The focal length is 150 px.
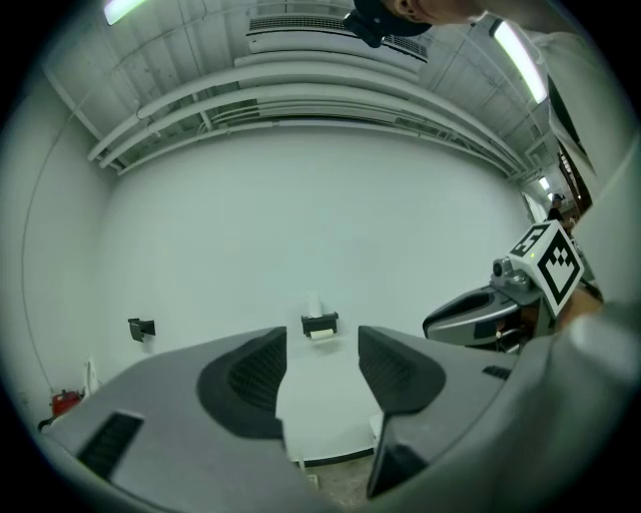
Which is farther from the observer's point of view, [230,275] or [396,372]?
[230,275]

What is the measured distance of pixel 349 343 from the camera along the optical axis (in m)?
0.704

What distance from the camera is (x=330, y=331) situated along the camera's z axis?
61.8 centimetres

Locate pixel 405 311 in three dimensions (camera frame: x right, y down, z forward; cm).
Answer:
(48.3, 31.9, 77.5)

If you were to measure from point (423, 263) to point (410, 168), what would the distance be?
807 mm

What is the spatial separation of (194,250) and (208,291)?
256 millimetres

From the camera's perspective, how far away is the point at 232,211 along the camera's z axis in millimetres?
805

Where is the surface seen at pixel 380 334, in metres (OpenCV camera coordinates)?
(0.044, 0.059, 0.102)

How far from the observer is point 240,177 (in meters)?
0.867

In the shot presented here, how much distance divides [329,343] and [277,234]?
0.624 metres

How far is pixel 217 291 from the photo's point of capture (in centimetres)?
69.3

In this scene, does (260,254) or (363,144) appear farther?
(363,144)

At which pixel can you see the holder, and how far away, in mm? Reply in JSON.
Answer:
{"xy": [319, 325], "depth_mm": 645}

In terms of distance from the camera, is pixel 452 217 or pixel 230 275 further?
pixel 452 217

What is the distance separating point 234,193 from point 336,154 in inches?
29.90

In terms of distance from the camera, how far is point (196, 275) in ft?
2.287

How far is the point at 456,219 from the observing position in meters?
0.994

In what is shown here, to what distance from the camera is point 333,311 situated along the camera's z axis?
73.4 centimetres
